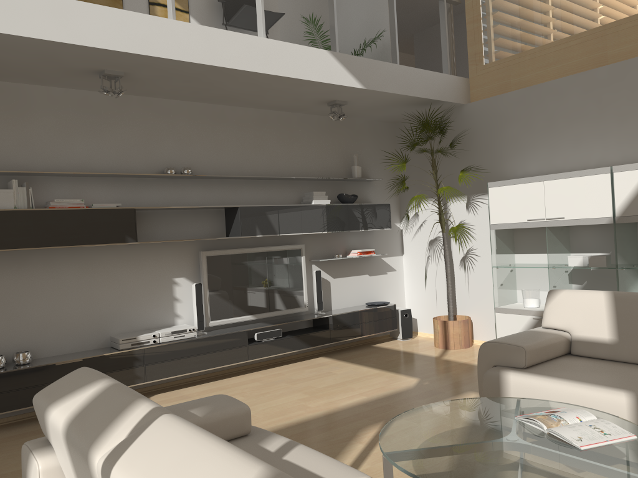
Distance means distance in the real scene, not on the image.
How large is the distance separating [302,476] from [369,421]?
1.89 m

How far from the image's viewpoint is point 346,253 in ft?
21.3

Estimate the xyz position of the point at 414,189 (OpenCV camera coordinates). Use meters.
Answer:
(1.18, -0.62, 6.87)

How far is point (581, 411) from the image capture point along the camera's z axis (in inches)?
104

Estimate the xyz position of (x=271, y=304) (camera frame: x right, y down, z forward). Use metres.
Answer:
(-0.49, 0.68, 5.76)

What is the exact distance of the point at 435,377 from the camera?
194 inches

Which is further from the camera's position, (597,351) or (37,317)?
(37,317)

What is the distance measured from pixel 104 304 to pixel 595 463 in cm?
398

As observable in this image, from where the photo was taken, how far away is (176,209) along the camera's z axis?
17.0 feet

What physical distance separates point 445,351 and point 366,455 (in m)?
2.87

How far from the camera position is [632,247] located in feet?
15.6

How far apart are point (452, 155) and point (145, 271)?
362cm

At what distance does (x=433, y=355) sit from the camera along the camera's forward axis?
5.78 metres

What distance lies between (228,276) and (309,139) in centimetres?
186

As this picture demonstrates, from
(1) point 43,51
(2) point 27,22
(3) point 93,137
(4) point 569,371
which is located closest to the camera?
(4) point 569,371

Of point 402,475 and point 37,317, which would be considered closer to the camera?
point 402,475

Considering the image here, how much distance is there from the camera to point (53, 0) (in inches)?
142

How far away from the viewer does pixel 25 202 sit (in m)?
4.25

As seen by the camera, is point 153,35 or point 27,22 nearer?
point 27,22

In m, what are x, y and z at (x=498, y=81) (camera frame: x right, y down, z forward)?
(1.94, -1.69, 5.95)

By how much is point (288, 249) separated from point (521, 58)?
10.3ft

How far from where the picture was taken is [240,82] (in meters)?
4.82

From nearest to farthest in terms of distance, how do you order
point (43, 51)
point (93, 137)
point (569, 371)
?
point (569, 371) → point (43, 51) → point (93, 137)
